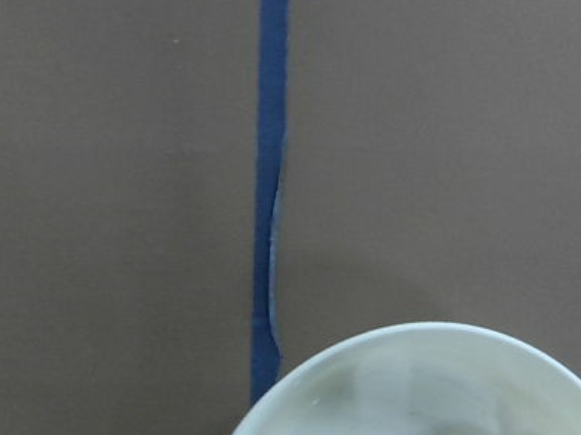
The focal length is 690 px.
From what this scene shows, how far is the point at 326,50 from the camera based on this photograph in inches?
9.24

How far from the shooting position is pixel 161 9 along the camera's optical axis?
235 millimetres

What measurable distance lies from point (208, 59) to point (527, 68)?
112mm

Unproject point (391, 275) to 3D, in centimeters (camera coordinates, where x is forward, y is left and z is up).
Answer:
(22.8, -3.4, -1.9)

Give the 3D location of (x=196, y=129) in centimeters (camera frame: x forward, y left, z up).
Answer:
(23.1, 3.1, 2.9)

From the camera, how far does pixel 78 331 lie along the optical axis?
8.81 inches

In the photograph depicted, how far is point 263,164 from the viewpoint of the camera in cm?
23.0

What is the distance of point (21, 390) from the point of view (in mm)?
222

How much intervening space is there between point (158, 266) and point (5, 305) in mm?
48

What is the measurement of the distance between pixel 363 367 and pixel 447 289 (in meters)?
0.039

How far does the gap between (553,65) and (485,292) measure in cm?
8.5

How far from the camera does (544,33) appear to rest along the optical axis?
238mm

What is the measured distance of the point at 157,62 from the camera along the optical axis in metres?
0.233

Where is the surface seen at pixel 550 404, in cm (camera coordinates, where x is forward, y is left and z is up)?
(20.8, -8.0, -5.8)

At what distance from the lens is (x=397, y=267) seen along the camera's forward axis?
228mm

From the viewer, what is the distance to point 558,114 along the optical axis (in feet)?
0.770

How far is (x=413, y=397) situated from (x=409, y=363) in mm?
11
